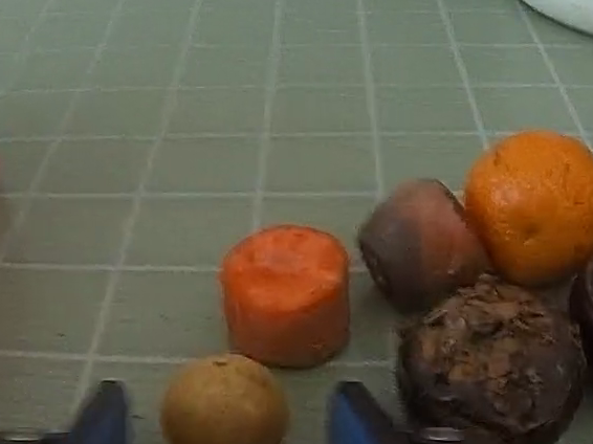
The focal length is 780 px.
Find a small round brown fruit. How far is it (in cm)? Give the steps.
Pixel: (220, 407)
Opposite edges: (160, 415), (288, 415)
Span in pixels = 288 - 160 = 128 px
True span ≈ 2.6 cm
Depth = focal length · true span / span in pixels = 780 · 2.6 / 128 = 15.8 cm
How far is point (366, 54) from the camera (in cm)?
30.9
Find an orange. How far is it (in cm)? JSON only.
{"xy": [541, 195], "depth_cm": 17.9}
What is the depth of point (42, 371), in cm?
19.0
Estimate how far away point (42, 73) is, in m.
0.32
